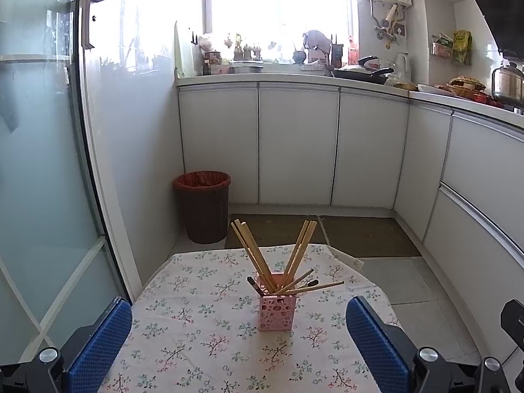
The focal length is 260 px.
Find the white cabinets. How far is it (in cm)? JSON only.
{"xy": [295, 144], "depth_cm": 127.4}
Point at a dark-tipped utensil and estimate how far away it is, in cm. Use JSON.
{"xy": [254, 284], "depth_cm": 49.5}
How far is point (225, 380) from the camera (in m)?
0.418
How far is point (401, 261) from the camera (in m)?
1.098
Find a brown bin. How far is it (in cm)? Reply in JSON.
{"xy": [203, 208], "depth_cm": 118.7}
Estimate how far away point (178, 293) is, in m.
0.625
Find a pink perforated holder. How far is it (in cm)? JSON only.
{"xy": [276, 311], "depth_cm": 49.3}
